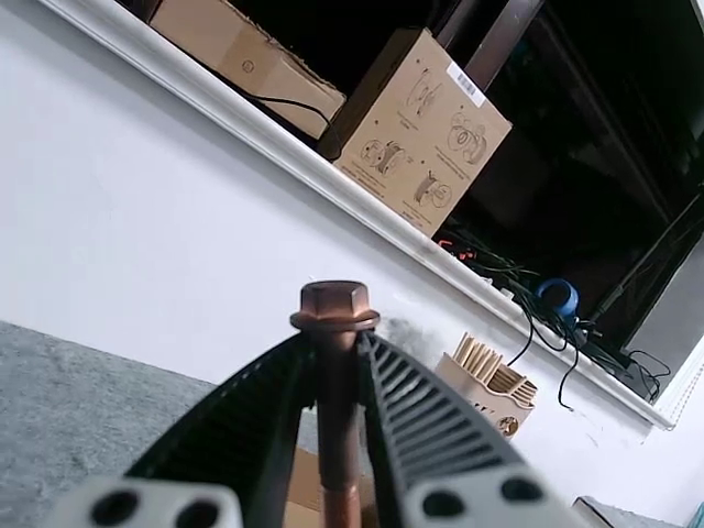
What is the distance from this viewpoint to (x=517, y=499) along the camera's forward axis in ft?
0.24

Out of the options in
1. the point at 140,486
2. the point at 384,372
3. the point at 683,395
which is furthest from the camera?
the point at 683,395

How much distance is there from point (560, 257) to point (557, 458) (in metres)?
0.45

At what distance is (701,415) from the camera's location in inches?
57.07

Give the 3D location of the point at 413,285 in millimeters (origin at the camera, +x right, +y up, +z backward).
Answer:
(82, -27, -661)

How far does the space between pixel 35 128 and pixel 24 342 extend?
0.17 meters

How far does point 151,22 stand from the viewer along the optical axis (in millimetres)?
386

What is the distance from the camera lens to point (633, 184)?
1147mm

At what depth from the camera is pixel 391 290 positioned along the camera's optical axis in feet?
2.11

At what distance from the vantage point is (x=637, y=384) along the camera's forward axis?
1.22m

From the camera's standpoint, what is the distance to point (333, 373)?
12.0 cm

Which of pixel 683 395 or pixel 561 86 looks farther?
pixel 683 395

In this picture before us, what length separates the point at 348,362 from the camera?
12.1cm

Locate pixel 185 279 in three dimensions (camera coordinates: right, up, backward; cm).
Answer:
(-16.2, -1.5, -48.4)

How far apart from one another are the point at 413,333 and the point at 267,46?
1.378 ft

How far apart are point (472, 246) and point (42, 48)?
62.5 cm

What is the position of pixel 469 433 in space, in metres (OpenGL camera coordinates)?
(0.021, -0.030, -0.090)

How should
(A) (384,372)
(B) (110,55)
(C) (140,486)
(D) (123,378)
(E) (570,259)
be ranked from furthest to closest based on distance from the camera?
(E) (570,259) > (D) (123,378) > (B) (110,55) > (A) (384,372) > (C) (140,486)

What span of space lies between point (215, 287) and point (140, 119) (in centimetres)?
17.5

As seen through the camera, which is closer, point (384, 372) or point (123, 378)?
point (384, 372)

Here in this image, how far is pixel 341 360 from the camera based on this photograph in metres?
0.12

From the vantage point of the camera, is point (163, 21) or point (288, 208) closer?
point (163, 21)

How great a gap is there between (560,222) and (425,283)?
567mm
